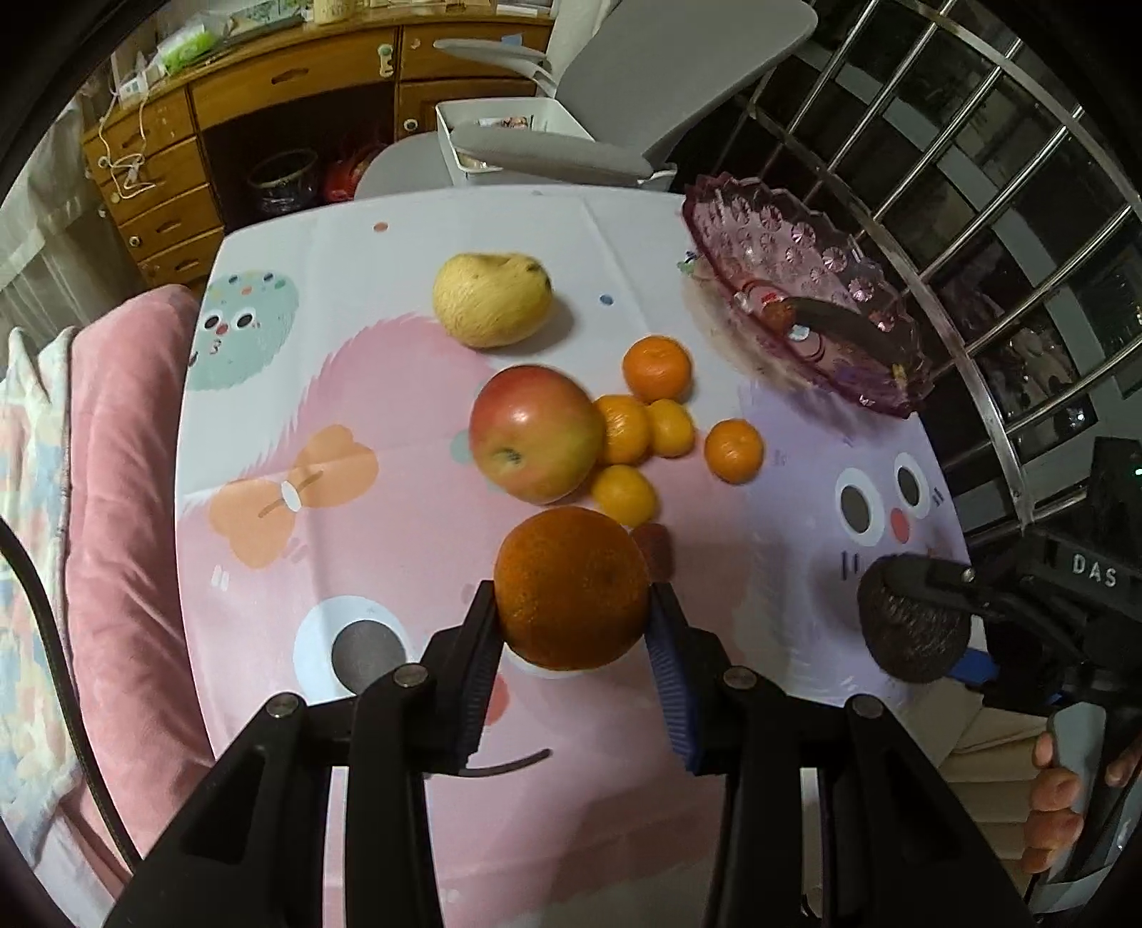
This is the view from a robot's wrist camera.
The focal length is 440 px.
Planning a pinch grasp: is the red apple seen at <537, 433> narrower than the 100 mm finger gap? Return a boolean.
True
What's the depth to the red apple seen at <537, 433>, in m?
0.203 m or so.
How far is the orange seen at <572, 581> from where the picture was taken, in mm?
Maybe 102 mm.
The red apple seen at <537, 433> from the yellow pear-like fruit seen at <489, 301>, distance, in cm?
The distance is about 8.9 cm.
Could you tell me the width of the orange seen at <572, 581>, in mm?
Looks like 38 mm.
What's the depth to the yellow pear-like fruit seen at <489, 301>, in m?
Its depth is about 0.230 m.
